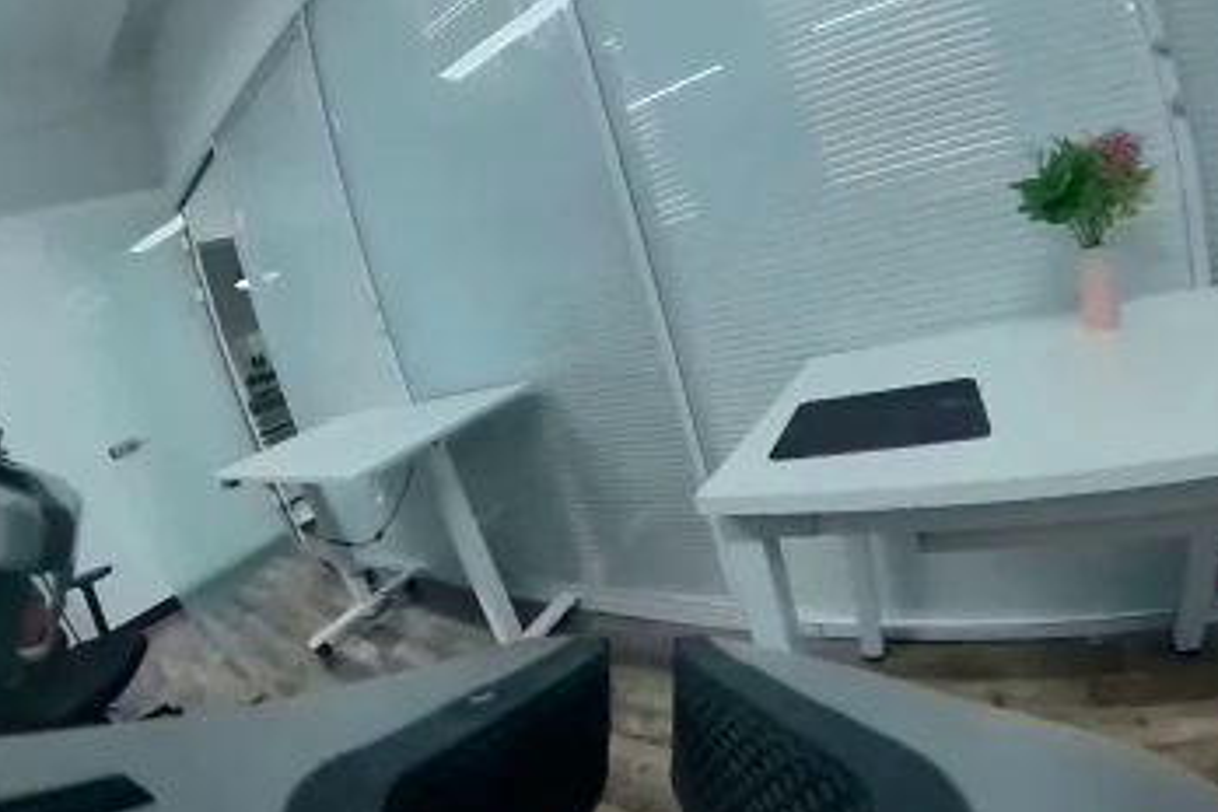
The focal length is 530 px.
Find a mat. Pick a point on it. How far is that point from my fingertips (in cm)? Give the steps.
Where the fingertips would meet: at (621, 623), depth ≈ 10.7 cm
Mat: at (883, 421), depth ≈ 65.5 cm
Forward = object depth − fingertip depth = 65.5 − 10.7 = 54.8 cm
Right of the fingertips ≈ 30.5 cm
Down from the fingertips ≈ 0.8 cm
Straight-line distance = √(forward² + right² + down²) = √(54.8² + 30.5² + 0.8²) = 62.7 cm
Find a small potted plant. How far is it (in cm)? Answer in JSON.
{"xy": [1086, 208], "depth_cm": 62.0}
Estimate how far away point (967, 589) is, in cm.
110.7
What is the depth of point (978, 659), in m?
1.050
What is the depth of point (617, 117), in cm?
117.1
